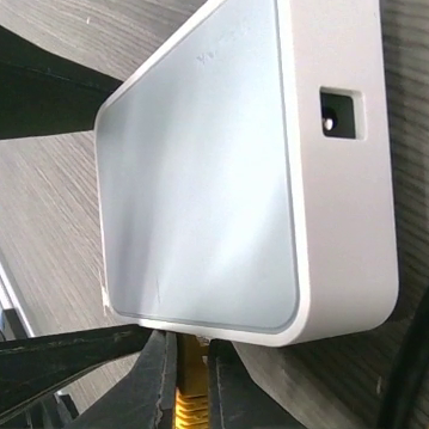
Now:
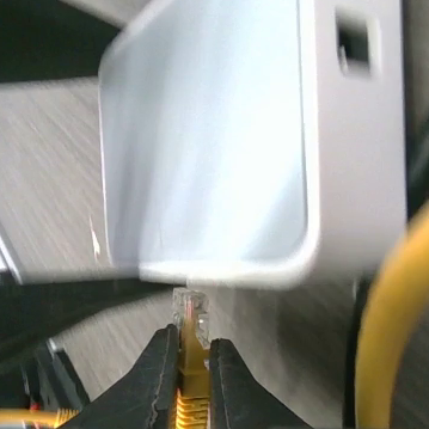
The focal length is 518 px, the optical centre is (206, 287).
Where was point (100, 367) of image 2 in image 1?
hidden
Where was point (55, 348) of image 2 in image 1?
[60, 393]
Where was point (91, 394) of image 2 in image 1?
out of view
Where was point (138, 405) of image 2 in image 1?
on the gripper
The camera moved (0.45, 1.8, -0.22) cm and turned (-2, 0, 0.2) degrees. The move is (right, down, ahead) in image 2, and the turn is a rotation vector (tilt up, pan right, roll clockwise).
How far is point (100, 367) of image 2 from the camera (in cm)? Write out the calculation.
In image 1: hidden, so can't triangulate
Depth by eye ≈ 28.1 cm
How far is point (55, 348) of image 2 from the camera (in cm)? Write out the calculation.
In image 1: (60, 393)
Lens distortion: small
Corrected for the turn = (60, 393) rotated by (2, 0, -0.2) degrees = (61, 375)
Disparity in y = 375 - 348 = 27 px
Pixels from centre = 375 - 287 = 88 px
Depth = (focal length * move down - pixels from centre * move ahead) / disparity = (518 * 1.8 - 88 * (-0.22)) / 27 = (932.4 - (-19.36)) / 27 = 951.76 / 27 = 35.3 cm
